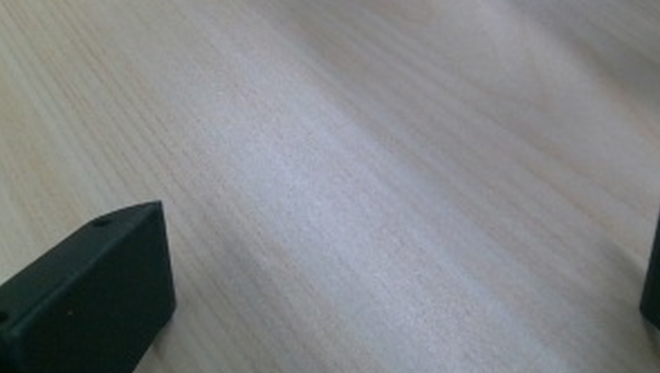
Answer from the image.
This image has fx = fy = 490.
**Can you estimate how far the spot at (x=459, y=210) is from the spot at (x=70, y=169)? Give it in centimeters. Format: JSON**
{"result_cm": 10.5}

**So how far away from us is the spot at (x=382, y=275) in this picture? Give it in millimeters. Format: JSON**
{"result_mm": 117}

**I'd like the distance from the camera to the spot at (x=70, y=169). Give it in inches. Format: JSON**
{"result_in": 5.4}

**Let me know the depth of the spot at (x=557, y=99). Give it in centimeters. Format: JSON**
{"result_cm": 13.8}

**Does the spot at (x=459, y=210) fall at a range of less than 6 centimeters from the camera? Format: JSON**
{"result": false}

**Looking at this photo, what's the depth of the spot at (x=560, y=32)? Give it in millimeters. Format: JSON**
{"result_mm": 150}

